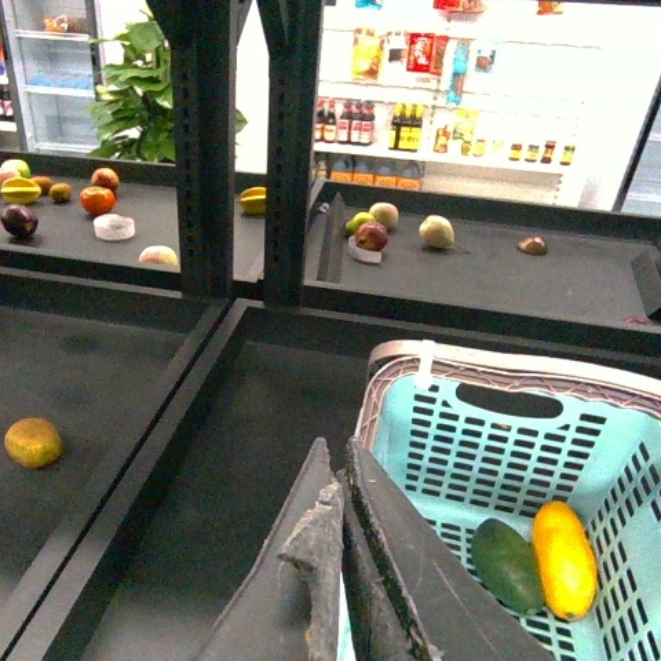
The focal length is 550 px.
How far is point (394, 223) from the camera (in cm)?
150.6
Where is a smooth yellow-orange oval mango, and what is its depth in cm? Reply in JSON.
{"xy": [563, 554], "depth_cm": 53.5}
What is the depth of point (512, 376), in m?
0.364
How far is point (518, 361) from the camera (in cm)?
36.8
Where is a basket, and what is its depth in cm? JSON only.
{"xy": [470, 464], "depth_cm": 60.7}
